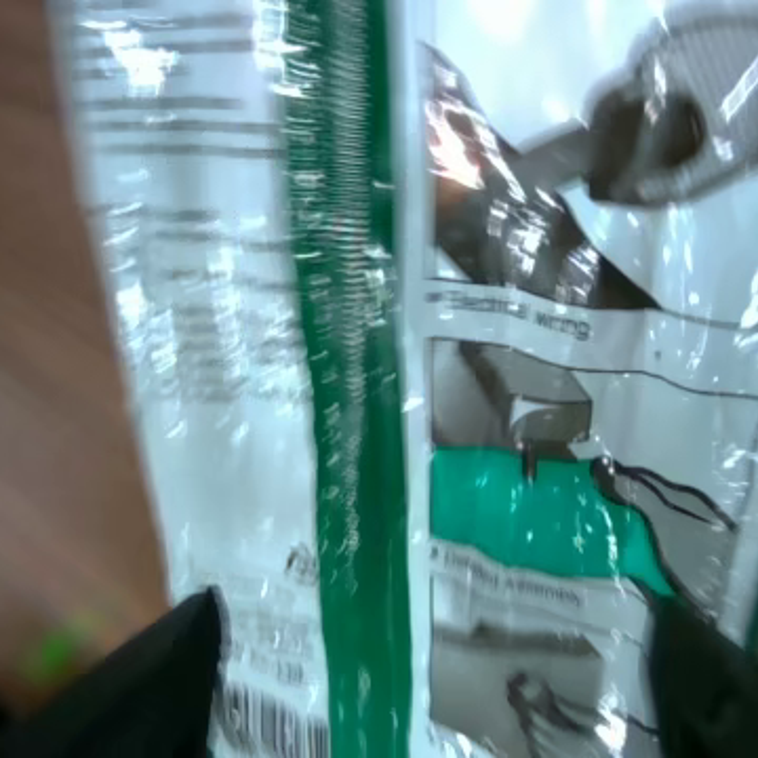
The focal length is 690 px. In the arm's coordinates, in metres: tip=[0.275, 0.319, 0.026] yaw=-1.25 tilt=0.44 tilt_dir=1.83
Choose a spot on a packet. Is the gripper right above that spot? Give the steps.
Packet: at (491, 224)
Spot straight below the gripper: (501, 527)
Error right in the picture ≈ -0.004 m
Error up in the picture ≈ 0.052 m
Picture right, in the arm's axes = (cos(yaw), sin(yaw)) = (cos(-1.25), sin(-1.25)) = (0.315, -0.949)
Picture up, in the arm's axes = (-sin(yaw), cos(yaw)) = (0.949, 0.315)
Move = error right * picture right + error up * picture up = -0.004 * (0.315, -0.949) + 0.052 * (0.949, 0.315) = (0.048, 0.020) m
Target = tip + move = (0.275, 0.319) + (0.048, 0.020) = (0.323, 0.339) m
Distance to move = sqrt(0.048^2 + 0.020^2) = 0.052 m
Lined up (within 0.02 m)? 0.052 >= 0.02, so no
